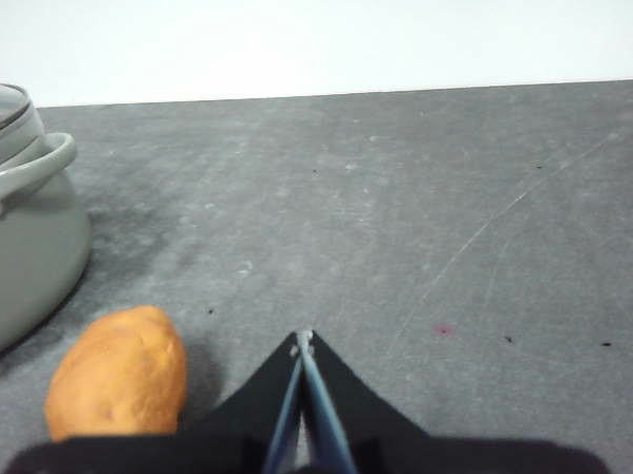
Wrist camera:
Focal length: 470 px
### sideways move needed to align with the pot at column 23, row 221?
1: right by 173 mm
2: left by 173 mm
2

### Distance the end effector must still advance to draw level with the pot?
1: 170 mm
2: 326 mm
3: 627 mm
1

